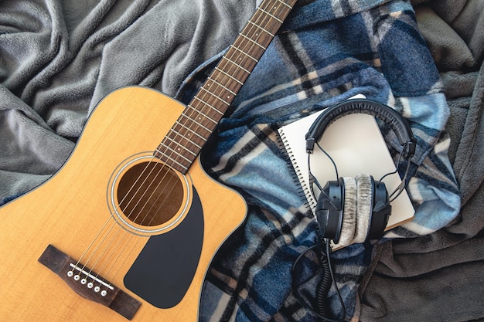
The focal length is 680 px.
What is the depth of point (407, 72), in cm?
113.5
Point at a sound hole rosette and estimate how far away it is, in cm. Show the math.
Position in the image: (148, 195)
Edge pixels: (109, 181), (189, 209)
Size in the image = sqrt((189 - 109)^2 + (209 - 181)^2) = 85 px
Real size: about 13.5 cm
Distance from the camera = focal length * real size / size in the image = 680 * 13.5 / 85 = 108.0 cm
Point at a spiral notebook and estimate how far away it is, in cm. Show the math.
Position in the image: (348, 157)
Edge pixels: (281, 127), (413, 207)
Size in the image = sqrt((413 - 281)^2 + (207 - 127)^2) = 154 px
Real size: about 25.0 cm
Distance from the camera = focal length * real size / size in the image = 680 * 25.0 / 154 = 110.4 cm
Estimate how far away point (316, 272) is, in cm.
112.9
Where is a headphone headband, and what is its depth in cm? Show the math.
Position in the image: (366, 110)
Edge pixels: (316, 119), (409, 126)
Size in the image = sqrt((409 - 316)^2 + (126 - 119)^2) = 93 px
Real size: about 14.3 cm
Distance from the camera = focal length * real size / size in the image = 680 * 14.3 / 93 = 104.6 cm
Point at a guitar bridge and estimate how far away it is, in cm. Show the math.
Position in the image: (89, 283)
Edge pixels: (42, 253), (135, 313)
Size in the image = sqrt((135 - 42)^2 + (313 - 253)^2) = 111 px
Real size: about 16.3 cm
Distance from the camera = focal length * real size / size in the image = 680 * 16.3 / 111 = 99.9 cm
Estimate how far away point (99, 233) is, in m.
1.026
